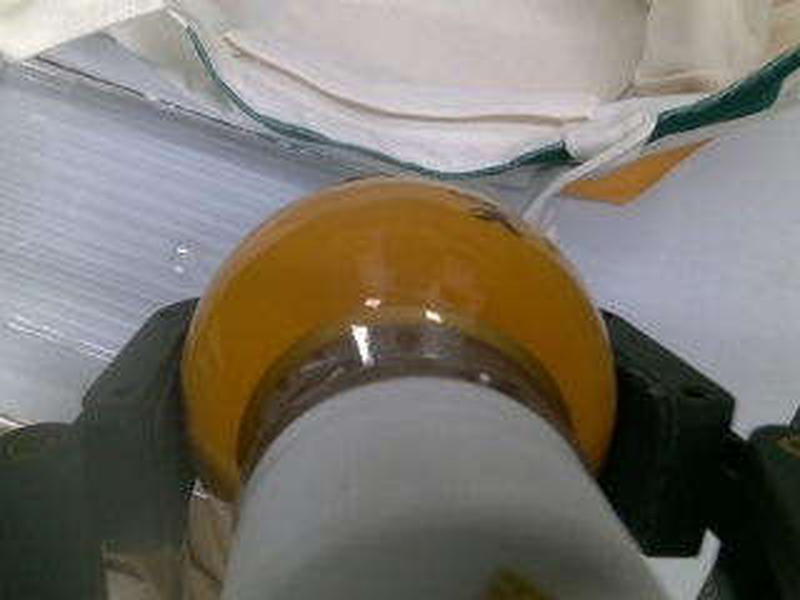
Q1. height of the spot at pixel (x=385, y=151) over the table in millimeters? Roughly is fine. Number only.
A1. 97

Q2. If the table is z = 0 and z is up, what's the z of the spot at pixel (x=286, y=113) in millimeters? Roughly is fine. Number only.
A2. 89

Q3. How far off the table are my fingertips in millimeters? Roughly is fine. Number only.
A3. 178

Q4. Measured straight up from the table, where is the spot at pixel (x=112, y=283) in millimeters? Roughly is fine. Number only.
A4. 0

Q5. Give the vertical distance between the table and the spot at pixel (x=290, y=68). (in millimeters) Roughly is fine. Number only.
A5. 53

